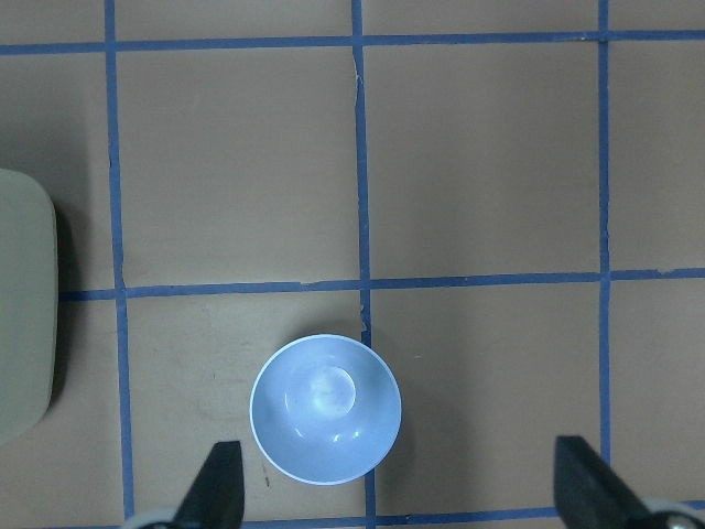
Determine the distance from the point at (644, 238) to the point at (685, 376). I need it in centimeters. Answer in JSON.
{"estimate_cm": 14.6}
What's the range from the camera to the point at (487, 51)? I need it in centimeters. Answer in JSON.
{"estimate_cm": 50.0}
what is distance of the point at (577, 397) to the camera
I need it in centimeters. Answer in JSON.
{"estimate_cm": 51.2}
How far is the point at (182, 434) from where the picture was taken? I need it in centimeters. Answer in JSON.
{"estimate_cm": 50.7}
